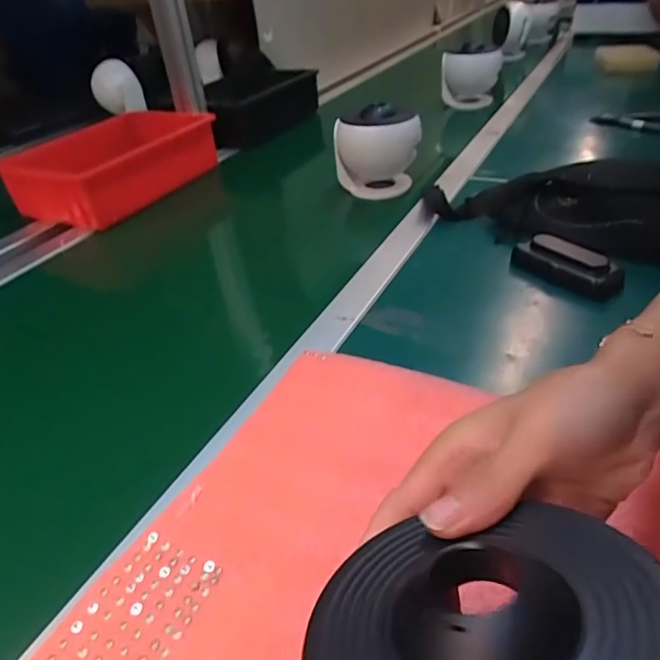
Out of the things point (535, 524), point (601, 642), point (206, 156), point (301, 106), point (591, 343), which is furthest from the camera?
point (301, 106)

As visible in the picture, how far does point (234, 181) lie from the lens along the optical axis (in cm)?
98.5

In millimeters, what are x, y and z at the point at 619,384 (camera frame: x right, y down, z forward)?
(114, 21, 207)

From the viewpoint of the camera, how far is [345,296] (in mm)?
526

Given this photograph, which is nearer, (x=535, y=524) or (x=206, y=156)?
(x=535, y=524)

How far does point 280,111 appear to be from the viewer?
1.034 metres

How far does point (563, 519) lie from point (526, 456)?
0.90 inches

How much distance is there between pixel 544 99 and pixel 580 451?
85.7 cm

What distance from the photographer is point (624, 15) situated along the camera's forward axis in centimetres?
134.7

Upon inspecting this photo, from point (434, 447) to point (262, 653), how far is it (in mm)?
146

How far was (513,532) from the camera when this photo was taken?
17.8cm

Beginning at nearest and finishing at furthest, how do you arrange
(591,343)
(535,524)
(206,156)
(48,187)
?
(535,524)
(591,343)
(48,187)
(206,156)

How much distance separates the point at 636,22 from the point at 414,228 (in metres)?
1.285

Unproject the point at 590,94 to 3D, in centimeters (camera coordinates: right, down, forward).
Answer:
(51.1, -46.2, 102.1)

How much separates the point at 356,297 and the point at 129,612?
0.328 meters

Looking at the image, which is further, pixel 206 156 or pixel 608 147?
pixel 206 156

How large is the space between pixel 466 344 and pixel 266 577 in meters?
0.269

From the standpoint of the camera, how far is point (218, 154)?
99.3 cm

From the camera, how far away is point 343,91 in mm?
1304

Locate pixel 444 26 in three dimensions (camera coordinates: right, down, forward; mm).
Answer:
(306, -809, 1387)

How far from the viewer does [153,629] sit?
289mm

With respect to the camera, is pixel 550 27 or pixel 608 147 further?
pixel 550 27

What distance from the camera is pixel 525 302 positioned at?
20.08 inches
